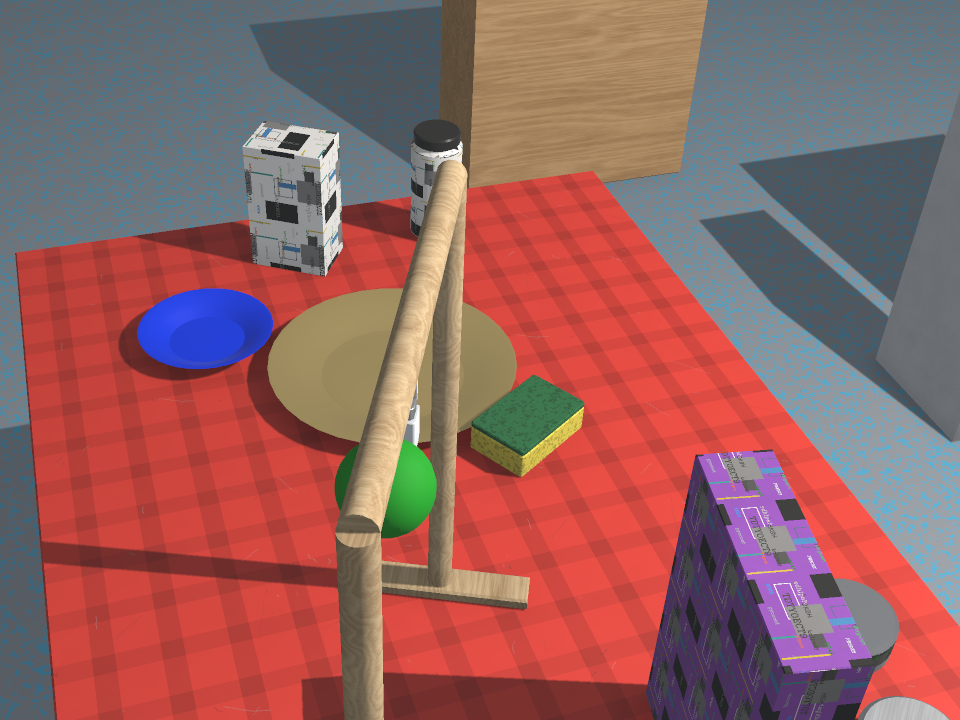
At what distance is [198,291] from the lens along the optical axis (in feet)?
4.560

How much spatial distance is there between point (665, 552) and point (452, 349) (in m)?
0.353

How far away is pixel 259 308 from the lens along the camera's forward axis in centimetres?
137.2

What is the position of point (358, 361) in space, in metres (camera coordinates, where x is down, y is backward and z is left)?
(0.002, -1.329, 0.133)

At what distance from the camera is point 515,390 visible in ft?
4.110

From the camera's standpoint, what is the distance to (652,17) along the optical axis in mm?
2882

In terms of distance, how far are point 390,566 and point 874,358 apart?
1792mm

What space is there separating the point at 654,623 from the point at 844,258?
2.036 m

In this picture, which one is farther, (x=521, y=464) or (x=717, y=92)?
(x=717, y=92)

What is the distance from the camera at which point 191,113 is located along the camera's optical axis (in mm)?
3344

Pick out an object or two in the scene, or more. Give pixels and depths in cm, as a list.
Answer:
- sponge (527,425): 121.1 cm

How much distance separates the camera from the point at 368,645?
602mm

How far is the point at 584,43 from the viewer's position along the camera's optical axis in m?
2.864

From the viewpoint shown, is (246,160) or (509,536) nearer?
(509,536)

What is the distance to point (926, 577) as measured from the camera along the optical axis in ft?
6.977

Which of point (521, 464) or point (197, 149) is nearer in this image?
point (521, 464)

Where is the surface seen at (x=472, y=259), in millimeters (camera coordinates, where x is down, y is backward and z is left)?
(-124, -1500, 9)

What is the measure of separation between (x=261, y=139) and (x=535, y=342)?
0.390 metres
